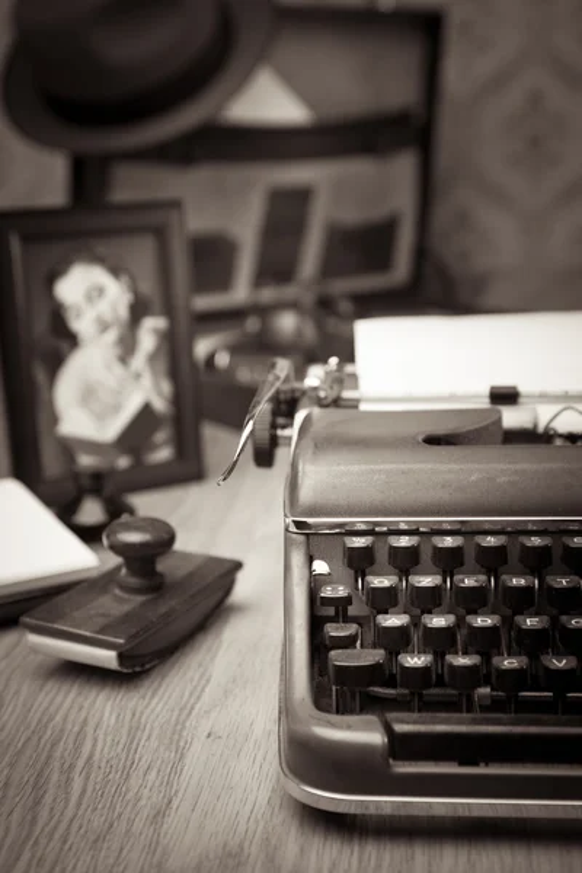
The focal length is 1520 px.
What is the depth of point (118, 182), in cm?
111.6
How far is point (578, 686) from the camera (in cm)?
61.3
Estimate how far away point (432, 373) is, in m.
0.792
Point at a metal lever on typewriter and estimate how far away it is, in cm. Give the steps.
Position in the image: (284, 408)
Edge pixels: (217, 482), (336, 358)
Span in the image = √((336 − 217)² + (482 − 358)²) = 172 px
Physical span ≈ 8.5 cm
Distance = focal length × physical span / span in the image = 1520 × 8.5 / 172 = 75.1 cm
